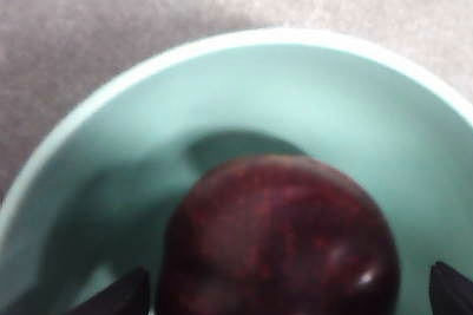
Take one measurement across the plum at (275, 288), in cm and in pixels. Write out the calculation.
Actual size ≈ 5.2 cm
Edges: (159, 271), (395, 306)
Size in the image = √((395 − 159)² + (306 − 271)²) = 239 px
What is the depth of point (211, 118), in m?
0.14
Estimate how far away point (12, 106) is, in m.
0.16
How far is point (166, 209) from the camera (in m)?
0.15
